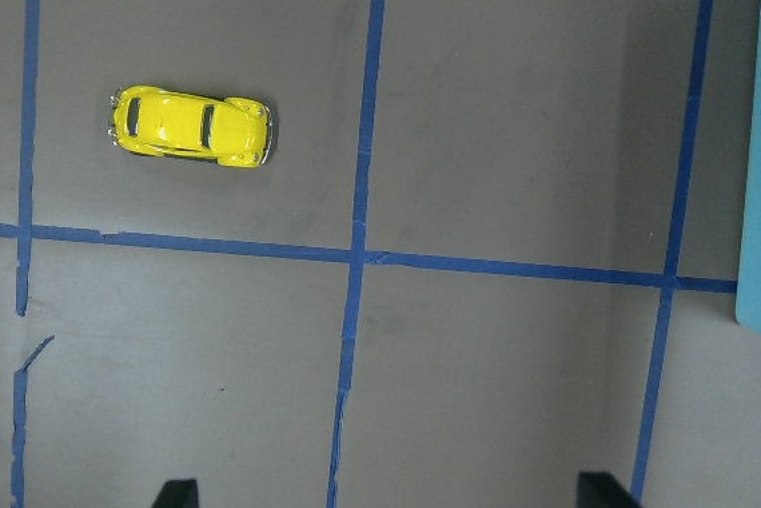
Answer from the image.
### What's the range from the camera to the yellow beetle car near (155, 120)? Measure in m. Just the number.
0.420

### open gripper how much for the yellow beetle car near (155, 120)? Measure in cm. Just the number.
4.2

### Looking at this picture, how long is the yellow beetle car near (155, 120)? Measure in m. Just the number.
0.113

